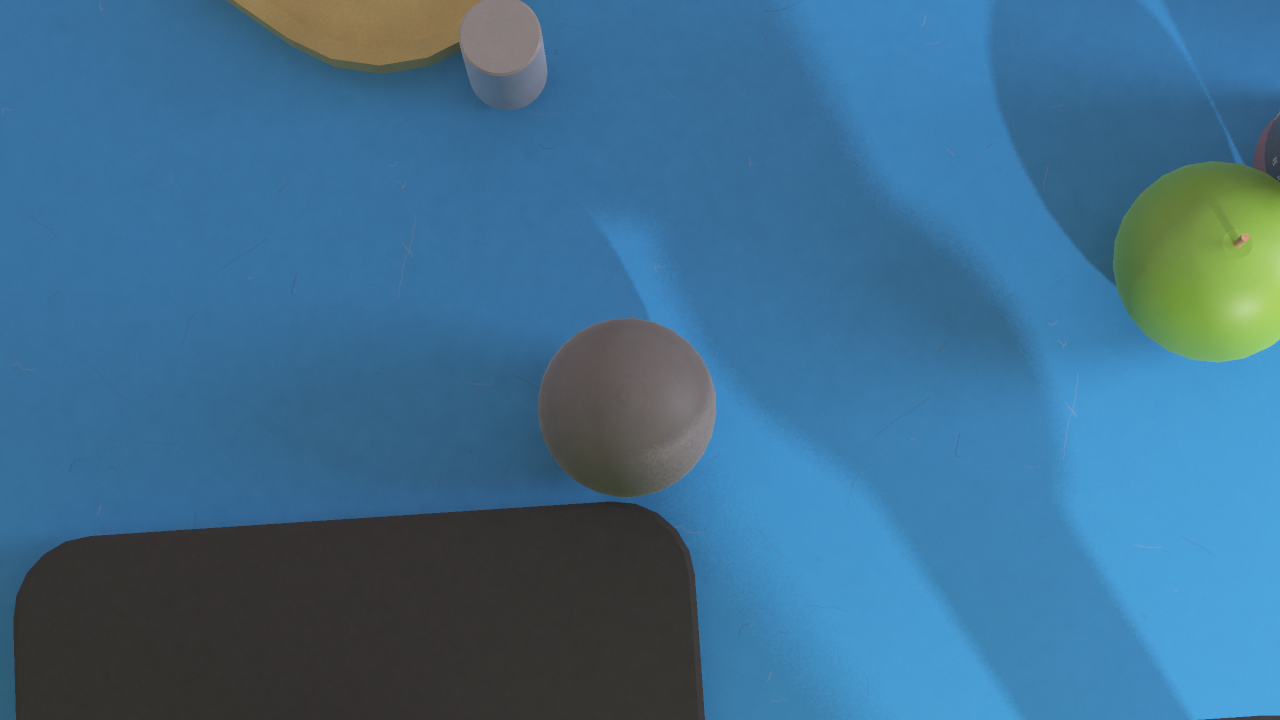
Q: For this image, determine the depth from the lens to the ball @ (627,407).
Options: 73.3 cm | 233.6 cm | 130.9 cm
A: 73.3 cm
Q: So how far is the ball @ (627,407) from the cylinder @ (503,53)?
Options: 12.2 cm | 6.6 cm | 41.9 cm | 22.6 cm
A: 12.2 cm
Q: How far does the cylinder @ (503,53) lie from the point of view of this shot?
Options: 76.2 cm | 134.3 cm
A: 76.2 cm
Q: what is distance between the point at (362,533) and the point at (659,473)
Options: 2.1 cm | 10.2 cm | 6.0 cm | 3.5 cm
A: 10.2 cm
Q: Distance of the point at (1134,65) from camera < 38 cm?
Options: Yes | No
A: No
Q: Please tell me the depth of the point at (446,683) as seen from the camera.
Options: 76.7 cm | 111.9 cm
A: 76.7 cm
